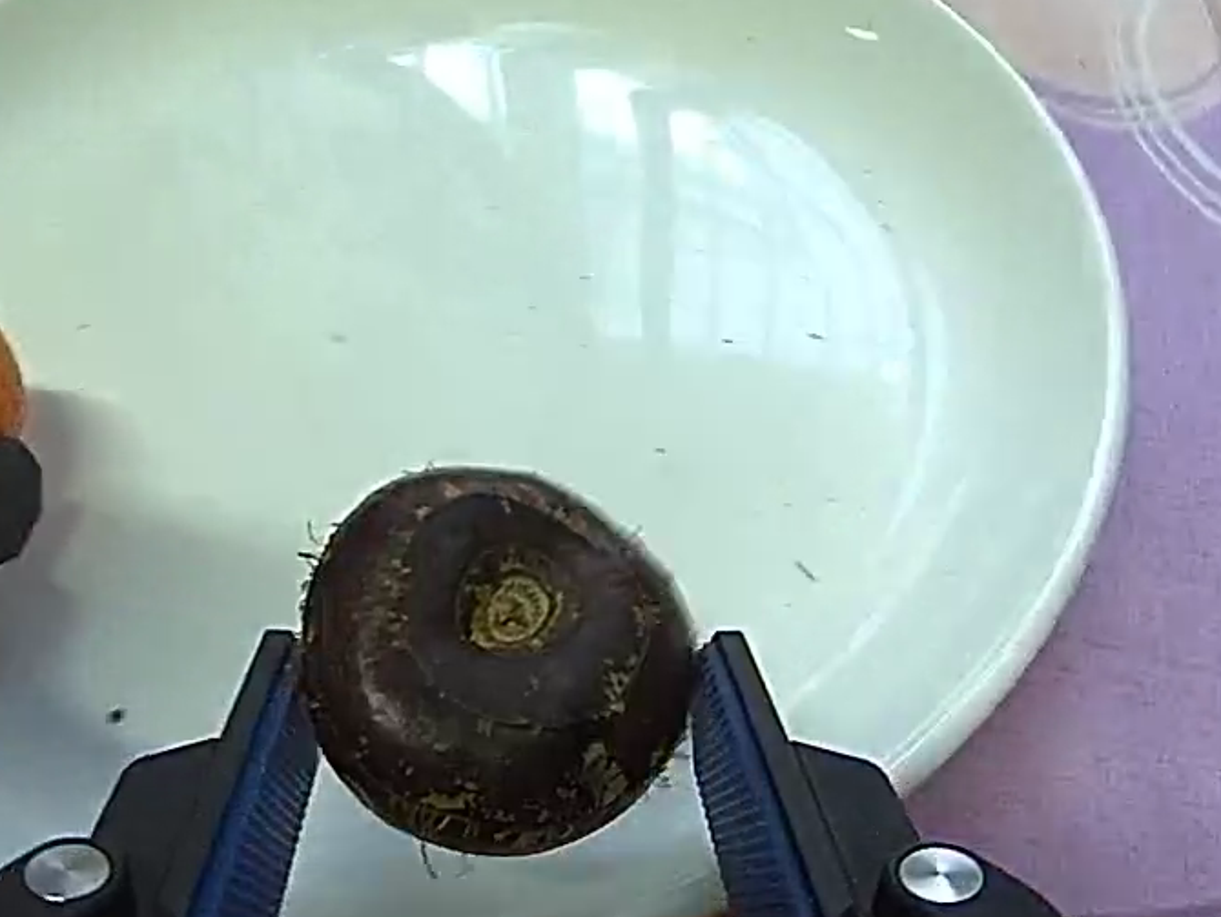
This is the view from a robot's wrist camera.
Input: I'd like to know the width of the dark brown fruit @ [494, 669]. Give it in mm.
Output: The breadth of the dark brown fruit @ [494, 669] is about 40 mm.
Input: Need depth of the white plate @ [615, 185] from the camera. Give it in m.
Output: Measured from the camera, the white plate @ [615, 185] is 0.224 m away.
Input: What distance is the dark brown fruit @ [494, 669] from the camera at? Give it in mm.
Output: Relative to the camera, the dark brown fruit @ [494, 669] sits at a depth of 107 mm.
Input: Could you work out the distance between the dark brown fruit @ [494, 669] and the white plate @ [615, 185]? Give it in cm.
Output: The dark brown fruit @ [494, 669] and the white plate @ [615, 185] sit about 13.6 cm from each other.
